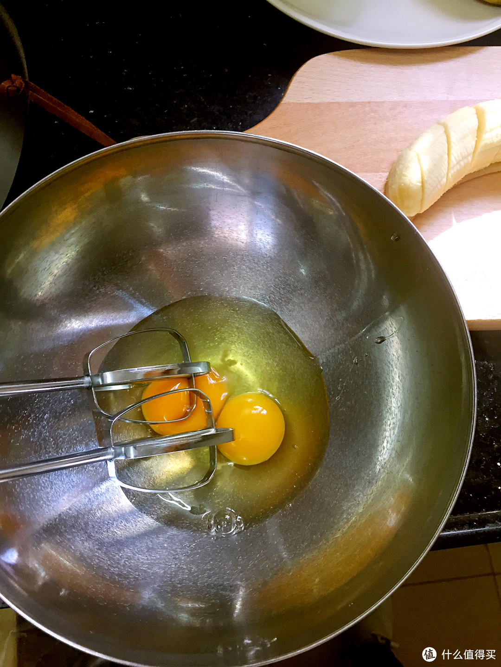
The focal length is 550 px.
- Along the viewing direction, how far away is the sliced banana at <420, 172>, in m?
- It's 0.267 m away.
